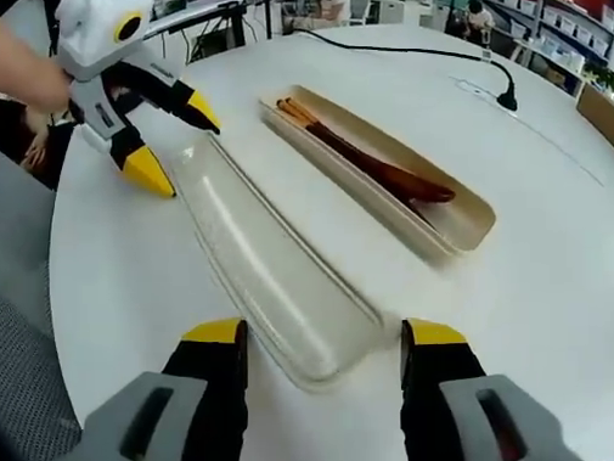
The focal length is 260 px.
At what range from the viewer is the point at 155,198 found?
0.615ft

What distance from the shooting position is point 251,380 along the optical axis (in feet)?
0.365

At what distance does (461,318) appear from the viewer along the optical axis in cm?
12.1

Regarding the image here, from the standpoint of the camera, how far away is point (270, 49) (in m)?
0.430

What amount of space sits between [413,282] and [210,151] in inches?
7.91

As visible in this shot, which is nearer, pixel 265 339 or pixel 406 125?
pixel 265 339

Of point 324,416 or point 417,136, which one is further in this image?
point 417,136

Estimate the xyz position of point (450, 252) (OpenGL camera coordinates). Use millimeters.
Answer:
(77, -13, -124)

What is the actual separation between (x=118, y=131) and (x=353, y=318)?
20.5cm

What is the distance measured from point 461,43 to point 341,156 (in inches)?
33.20

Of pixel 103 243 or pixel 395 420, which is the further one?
pixel 103 243

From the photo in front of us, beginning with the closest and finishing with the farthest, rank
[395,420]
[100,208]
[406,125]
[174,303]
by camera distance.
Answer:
1. [395,420]
2. [174,303]
3. [100,208]
4. [406,125]

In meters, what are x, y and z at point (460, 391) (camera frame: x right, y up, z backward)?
(0.041, -0.046, -0.051)

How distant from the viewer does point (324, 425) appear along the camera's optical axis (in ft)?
0.317

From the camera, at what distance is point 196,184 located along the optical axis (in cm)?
19.4

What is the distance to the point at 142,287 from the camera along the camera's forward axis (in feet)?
0.463

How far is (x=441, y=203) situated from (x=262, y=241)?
12.0 centimetres

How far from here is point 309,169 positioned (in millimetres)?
196

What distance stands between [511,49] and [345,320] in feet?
19.018

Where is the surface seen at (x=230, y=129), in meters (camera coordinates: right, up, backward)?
(-0.079, 0.101, -0.240)

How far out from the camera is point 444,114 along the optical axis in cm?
24.7

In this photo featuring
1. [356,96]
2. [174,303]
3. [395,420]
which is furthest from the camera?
[356,96]

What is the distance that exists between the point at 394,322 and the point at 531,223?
151 mm
